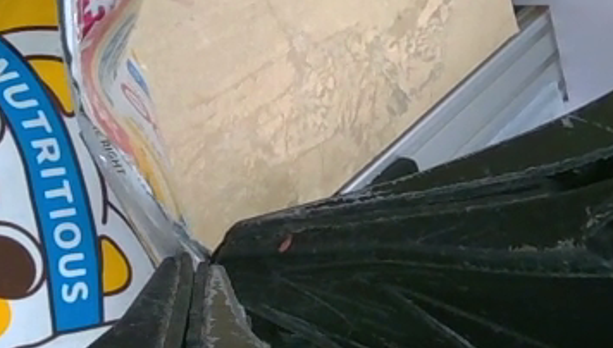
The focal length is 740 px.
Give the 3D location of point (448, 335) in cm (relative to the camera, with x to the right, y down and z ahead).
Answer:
(2.5, 2.9, 13.9)

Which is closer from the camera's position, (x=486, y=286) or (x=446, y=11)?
(x=486, y=286)

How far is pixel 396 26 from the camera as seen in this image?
57.0cm

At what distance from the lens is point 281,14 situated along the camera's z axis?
0.496 meters

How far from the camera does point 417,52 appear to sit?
58.9 centimetres

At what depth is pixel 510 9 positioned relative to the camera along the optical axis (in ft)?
2.135

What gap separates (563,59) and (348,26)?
257mm

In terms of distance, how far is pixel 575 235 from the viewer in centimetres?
12.0

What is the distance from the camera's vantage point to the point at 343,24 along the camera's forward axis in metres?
0.535

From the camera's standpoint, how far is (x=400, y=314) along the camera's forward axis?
0.460 feet

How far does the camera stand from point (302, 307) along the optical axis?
149mm

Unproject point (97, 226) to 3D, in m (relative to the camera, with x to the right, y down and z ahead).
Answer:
(-0.062, 0.015, 0.213)

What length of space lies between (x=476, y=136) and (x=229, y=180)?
0.819 ft

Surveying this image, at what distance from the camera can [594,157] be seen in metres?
0.128

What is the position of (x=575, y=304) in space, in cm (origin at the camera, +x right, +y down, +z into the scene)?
(4.5, 2.2, 13.1)

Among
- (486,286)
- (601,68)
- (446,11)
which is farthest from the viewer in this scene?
(601,68)

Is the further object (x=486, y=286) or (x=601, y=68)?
(x=601, y=68)

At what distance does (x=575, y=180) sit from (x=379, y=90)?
0.446 metres

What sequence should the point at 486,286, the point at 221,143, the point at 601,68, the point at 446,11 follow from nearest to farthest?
the point at 486,286 < the point at 221,143 < the point at 446,11 < the point at 601,68

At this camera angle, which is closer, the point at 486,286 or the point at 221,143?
the point at 486,286

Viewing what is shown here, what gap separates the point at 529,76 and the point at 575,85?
5.8cm

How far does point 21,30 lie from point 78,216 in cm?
5.6
